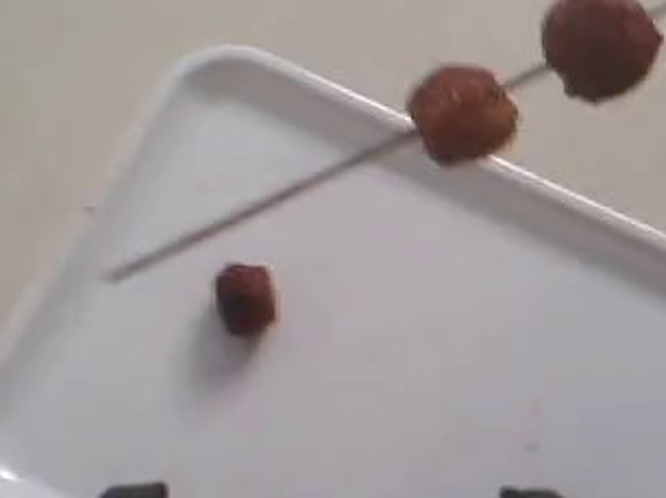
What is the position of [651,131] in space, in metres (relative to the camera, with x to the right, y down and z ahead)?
(0.121, -0.045, 0.411)

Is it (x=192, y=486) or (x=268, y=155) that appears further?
(x=268, y=155)

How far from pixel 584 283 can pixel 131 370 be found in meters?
0.17

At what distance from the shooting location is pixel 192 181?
402 mm

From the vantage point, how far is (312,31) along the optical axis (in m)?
0.42

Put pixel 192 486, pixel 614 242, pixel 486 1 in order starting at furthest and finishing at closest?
pixel 486 1
pixel 614 242
pixel 192 486

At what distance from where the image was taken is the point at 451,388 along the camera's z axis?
379 millimetres

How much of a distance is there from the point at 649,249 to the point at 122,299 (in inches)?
7.58

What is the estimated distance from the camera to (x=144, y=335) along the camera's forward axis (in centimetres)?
38.4

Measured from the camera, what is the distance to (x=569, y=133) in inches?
16.14

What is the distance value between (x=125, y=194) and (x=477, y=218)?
13.1 centimetres

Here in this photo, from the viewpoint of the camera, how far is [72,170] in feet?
1.32

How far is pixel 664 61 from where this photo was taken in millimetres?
419

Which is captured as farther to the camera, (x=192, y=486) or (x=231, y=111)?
(x=231, y=111)

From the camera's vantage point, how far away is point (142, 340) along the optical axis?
38.3 cm

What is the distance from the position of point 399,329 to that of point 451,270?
1.17 inches

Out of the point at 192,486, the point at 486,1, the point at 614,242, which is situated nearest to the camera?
the point at 192,486

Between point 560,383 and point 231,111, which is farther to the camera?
point 231,111

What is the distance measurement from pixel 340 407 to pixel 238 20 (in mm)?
158

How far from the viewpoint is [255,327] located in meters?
0.37

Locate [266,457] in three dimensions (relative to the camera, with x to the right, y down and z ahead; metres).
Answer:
(-0.023, 0.073, 0.371)

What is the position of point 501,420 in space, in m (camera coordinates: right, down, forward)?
(0.060, 0.061, 0.376)
